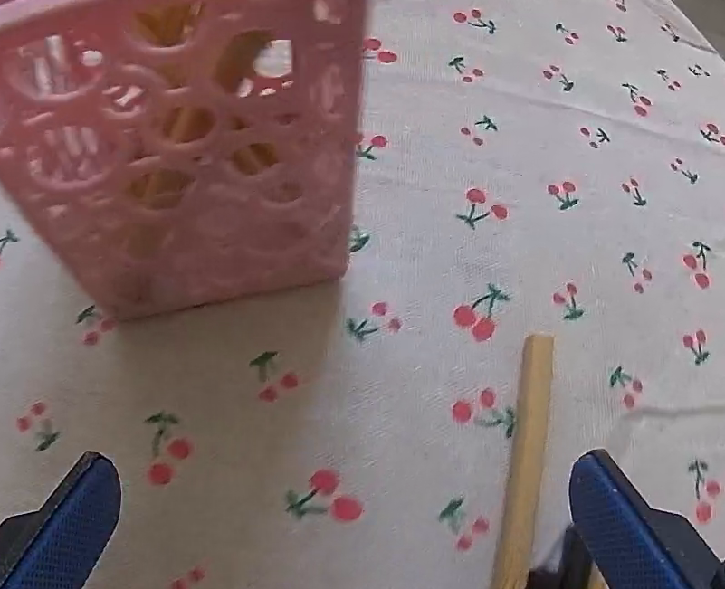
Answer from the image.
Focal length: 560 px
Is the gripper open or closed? Open
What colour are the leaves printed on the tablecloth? Green
How much further from the camera does the cherry-print tablecloth at 621,149 appear to be than the pink basket at 177,113? Use a full sentence. The distance from the camera to the cherry-print tablecloth at 621,149 minus the distance to the pink basket at 177,113 comes out to 100 mm.
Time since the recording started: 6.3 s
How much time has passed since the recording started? 6.3 seconds have passed since the recording started.
Next, the distance between the pink basket at 177,113 and the surface at 132,479. Use a full sentence. Going straight from the pink basket at 177,113 to the surface at 132,479 covers 89 mm.
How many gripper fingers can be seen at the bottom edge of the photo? Two
Can you tell if the surface at 132,479 is closer to the camera than the surface at 678,101? Answer yes or no. yes
